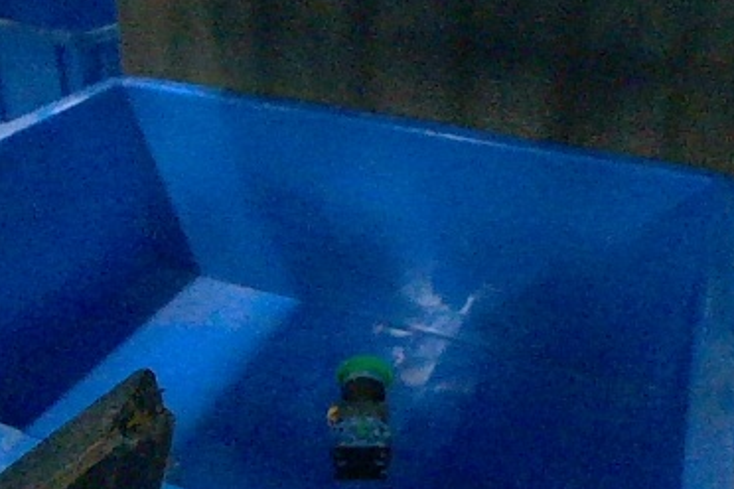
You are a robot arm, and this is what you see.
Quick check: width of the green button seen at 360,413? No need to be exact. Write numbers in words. Thirty-seven millimetres.
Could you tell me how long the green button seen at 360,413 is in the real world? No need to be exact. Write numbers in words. Eighty millimetres.
